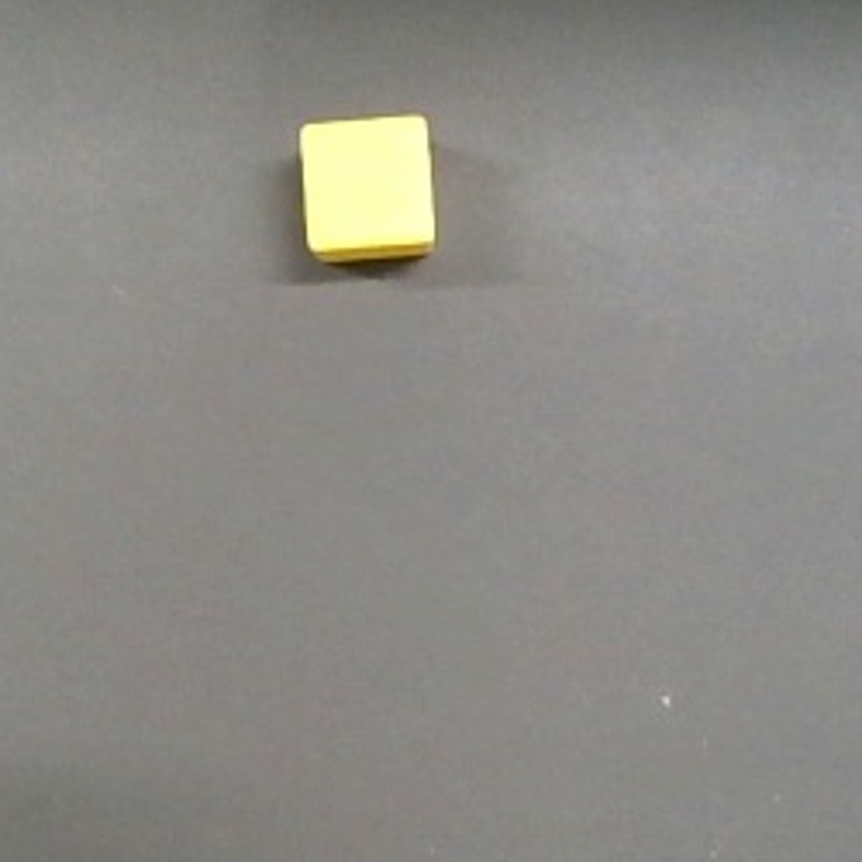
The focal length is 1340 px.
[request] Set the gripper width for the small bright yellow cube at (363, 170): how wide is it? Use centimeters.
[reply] Best guess: 5.0 centimeters.
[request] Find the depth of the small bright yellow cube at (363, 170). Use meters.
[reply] That's 0.520 meters.
